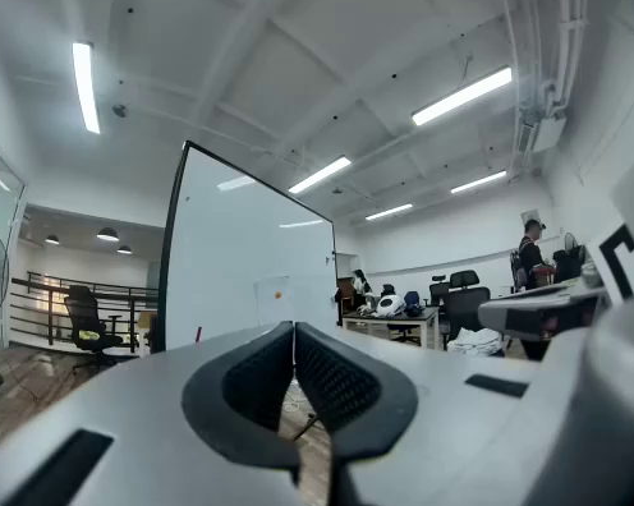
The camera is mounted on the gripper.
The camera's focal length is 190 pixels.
Does the gap between the lens and the sheet near [271, 298] exceed 1 ft? Yes.
depth of the surface at [159, 134]
Use feet. A rough figure will do. Tell me briefly. It's roughly 8 ft from the lens.
What depth does the camera see the surface at [435, 212] at, in feet? A rough figure will do. Tell me briefly. Approximately 18 ft.
Which is further off, the surface at [129, 214] or the surface at [400, 212]? Tell me briefly. The surface at [400, 212] is more distant.
